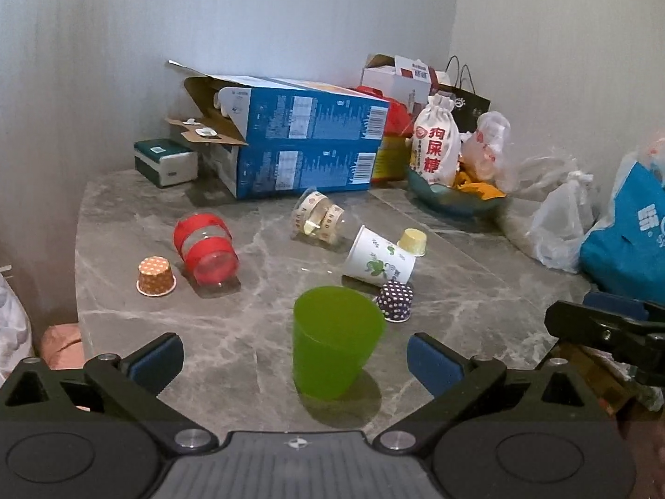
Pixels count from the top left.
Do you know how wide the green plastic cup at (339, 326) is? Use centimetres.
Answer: 6.3 centimetres
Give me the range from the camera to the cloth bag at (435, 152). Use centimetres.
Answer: 60.7 centimetres
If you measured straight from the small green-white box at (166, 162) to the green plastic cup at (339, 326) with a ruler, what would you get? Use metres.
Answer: 0.478 metres
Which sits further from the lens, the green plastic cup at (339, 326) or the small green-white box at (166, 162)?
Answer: the small green-white box
